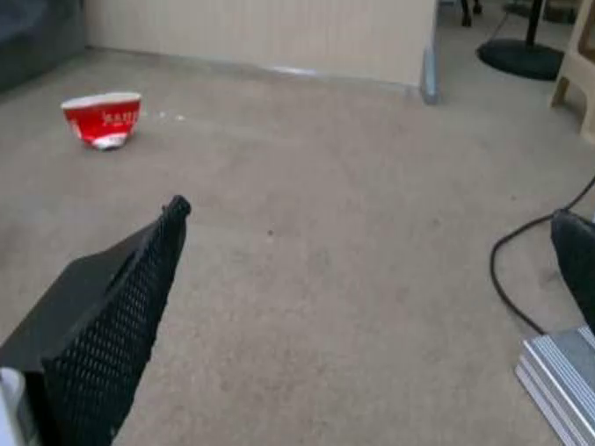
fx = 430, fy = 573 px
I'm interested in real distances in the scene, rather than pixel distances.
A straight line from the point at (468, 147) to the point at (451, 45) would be 948 mm long.
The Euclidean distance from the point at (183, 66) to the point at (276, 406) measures 1171 mm.
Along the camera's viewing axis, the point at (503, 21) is 2350 mm out.
